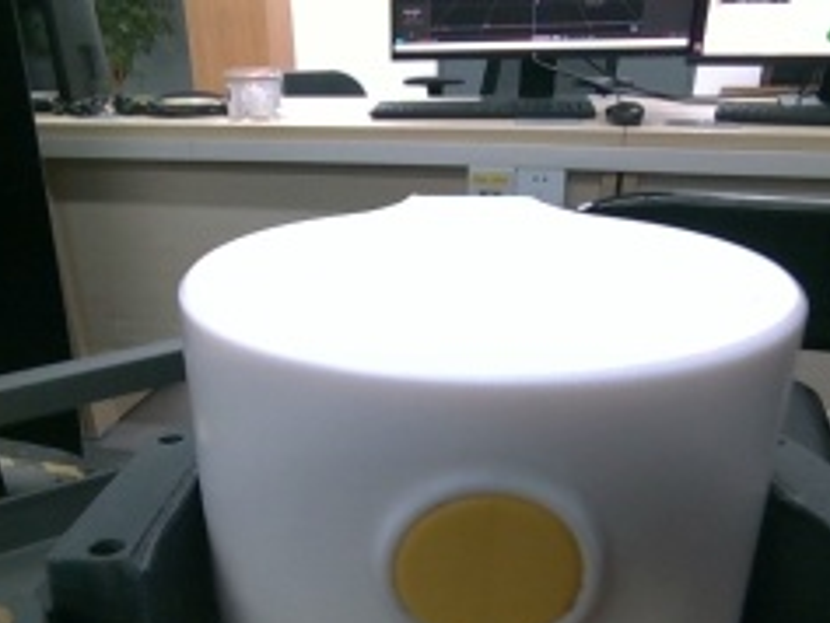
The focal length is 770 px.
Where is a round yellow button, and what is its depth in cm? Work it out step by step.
Position in the image: (485, 582)
Endpoints: (393, 570), (583, 570)
Apparent size = 583 - 393 = 190 px
Real size ~ 1.6 cm
Depth = focal length * real size / apparent size = 770 * 1.6 / 190 = 6.5 cm
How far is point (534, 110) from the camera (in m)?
1.505
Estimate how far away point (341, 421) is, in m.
0.061
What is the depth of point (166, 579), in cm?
7.6
